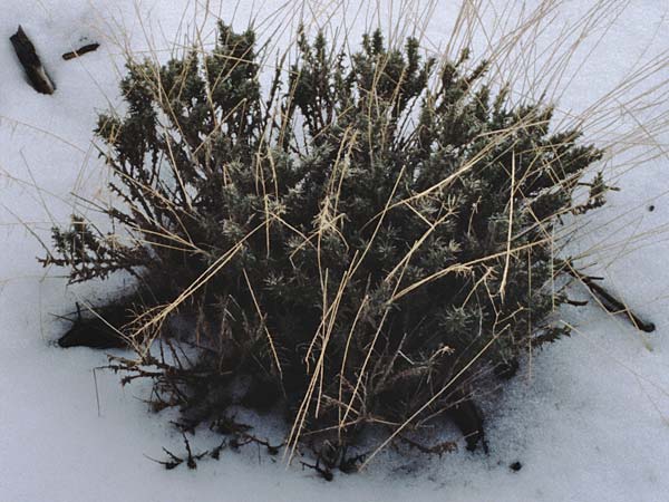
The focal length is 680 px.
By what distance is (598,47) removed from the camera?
3051 millimetres

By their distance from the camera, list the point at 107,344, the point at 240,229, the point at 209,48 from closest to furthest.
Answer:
the point at 240,229
the point at 107,344
the point at 209,48

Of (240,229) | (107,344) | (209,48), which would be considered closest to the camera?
(240,229)

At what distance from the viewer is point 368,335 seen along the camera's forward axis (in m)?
1.95

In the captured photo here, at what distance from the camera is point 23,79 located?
276 centimetres

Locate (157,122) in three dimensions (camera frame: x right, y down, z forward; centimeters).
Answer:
(-55, -40, 213)

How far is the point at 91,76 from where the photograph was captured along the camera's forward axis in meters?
2.80

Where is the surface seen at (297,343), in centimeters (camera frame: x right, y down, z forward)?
(-11, 27, 198)

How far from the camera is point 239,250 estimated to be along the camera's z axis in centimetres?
181

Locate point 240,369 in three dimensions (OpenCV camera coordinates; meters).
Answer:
(-0.29, 0.36, 2.07)

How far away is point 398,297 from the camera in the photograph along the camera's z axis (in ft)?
5.60

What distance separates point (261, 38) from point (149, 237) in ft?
4.22

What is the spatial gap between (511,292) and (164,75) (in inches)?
48.2

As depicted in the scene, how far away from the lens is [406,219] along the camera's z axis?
196 cm

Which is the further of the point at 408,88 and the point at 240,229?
the point at 408,88

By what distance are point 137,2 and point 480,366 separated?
217cm

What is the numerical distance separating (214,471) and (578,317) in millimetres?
1267

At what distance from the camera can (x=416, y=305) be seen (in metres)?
1.91

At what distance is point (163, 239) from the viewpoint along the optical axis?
2.08 m

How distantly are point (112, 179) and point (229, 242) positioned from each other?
2.80 feet

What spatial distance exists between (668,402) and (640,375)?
11 centimetres

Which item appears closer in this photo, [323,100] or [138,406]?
[138,406]

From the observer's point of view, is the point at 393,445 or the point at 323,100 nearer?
the point at 393,445
